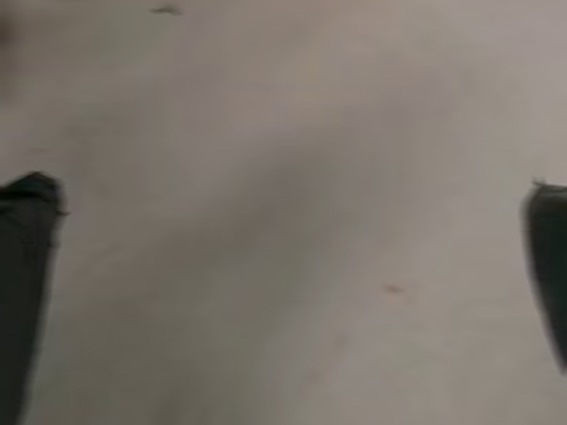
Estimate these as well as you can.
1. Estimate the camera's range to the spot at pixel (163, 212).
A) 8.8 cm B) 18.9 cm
B)
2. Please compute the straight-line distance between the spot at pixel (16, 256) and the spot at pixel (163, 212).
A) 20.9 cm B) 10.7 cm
B)
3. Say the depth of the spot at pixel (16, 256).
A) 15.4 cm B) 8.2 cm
B)
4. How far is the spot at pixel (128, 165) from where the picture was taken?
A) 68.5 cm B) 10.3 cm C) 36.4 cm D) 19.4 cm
D)
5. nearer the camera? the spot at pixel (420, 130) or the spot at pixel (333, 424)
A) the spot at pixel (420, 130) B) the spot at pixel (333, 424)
B)
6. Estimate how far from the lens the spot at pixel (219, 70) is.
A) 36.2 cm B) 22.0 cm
B)
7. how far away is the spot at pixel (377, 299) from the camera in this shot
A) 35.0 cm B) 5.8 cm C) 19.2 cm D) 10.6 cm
C)
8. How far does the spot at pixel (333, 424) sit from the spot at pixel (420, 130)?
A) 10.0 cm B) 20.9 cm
A)
